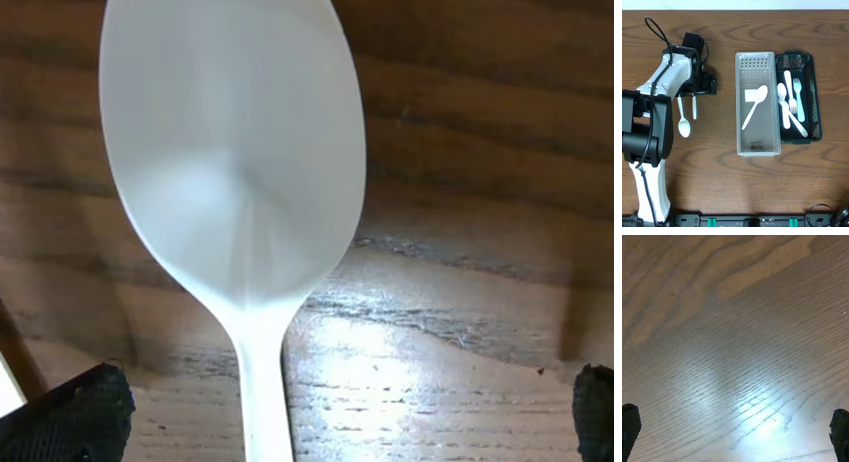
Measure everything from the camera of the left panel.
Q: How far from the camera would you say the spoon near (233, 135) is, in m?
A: 0.077 m
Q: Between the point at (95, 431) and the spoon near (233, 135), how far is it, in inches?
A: 2.2 in
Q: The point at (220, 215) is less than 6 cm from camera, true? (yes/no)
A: no
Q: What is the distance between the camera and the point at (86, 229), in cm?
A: 9.2 cm
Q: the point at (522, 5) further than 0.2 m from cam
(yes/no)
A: no
